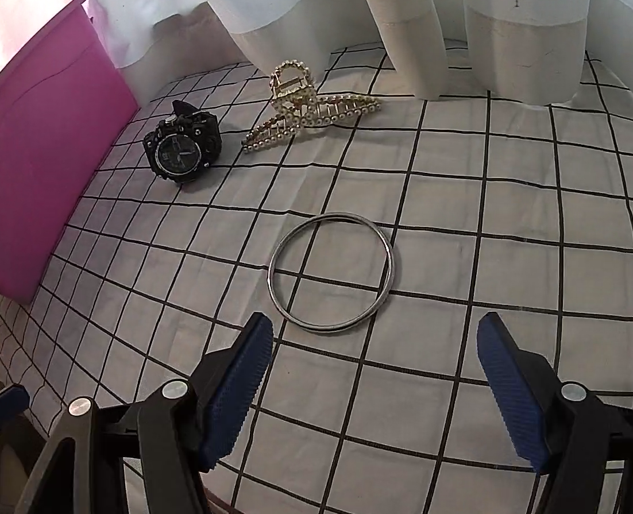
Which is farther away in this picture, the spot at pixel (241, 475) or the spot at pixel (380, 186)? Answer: The spot at pixel (380, 186)
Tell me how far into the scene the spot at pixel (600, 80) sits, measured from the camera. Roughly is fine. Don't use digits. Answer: One hundred eighty-nine millimetres
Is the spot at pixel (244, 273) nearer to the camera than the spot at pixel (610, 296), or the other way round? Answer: The spot at pixel (610, 296)
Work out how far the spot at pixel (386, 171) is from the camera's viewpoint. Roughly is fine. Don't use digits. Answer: Two hundred seventeen millimetres
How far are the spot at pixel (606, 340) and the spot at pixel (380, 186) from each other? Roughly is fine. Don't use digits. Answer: One hundred fifty-eight millimetres
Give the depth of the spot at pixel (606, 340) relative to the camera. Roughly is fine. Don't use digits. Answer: One hundred twenty-five millimetres
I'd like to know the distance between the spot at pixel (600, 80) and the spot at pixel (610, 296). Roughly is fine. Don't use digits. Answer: One hundred ninety-one millimetres
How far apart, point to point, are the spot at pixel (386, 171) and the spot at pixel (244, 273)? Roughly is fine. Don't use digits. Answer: One hundred ten millimetres
